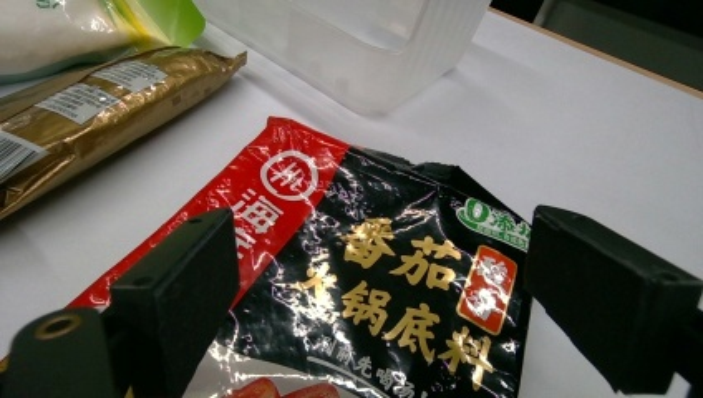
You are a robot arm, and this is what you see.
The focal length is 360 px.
Q1. Looking at this photo, what's the depth of the gold foil packet at (108, 100)?
A1. 17.6cm

Q2. Please tell me the depth of point (543, 281) as seen from the camera.
A2. 8.7cm

Q3. Quick sanity check: point (229, 364) more than 5cm out from the camera? Answer yes or no.
A3. yes

